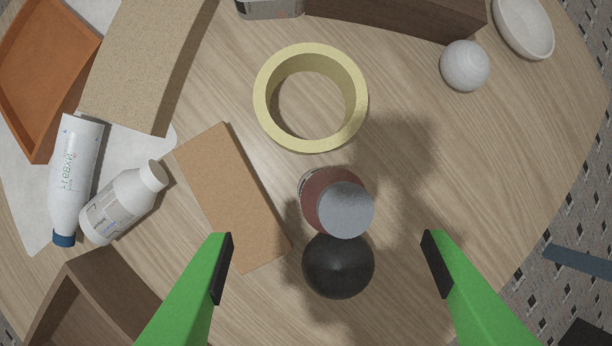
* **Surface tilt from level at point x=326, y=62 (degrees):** 90 degrees
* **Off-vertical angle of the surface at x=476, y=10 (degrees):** 90 degrees
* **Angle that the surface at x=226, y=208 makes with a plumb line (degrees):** 90 degrees
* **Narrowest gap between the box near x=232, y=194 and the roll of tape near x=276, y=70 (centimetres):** 3 centimetres
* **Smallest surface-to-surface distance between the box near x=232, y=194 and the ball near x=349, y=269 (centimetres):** 1 centimetre
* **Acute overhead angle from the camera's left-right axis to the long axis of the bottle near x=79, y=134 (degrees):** 73 degrees
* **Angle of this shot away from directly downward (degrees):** 3 degrees
